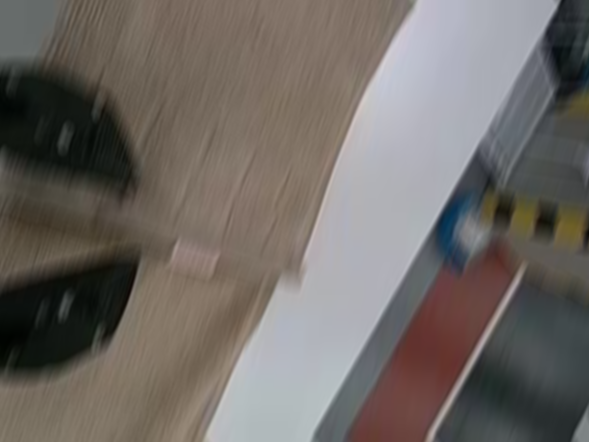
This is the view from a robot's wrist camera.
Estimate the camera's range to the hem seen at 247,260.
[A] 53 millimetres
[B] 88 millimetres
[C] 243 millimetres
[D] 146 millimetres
[C]
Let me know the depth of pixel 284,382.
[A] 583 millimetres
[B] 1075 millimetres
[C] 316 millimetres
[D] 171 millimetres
[C]
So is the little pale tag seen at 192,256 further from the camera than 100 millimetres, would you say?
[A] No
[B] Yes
[B]
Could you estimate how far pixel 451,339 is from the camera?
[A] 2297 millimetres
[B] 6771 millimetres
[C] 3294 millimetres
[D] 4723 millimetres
[A]
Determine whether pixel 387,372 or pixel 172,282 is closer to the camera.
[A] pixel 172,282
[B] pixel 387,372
[A]
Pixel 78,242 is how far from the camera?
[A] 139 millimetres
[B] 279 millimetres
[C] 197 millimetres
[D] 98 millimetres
[C]
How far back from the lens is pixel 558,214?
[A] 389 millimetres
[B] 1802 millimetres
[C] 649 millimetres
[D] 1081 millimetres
[B]
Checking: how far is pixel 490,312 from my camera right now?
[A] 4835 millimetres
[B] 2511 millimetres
[B]
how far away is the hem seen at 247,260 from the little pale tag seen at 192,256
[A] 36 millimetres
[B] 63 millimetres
[A]
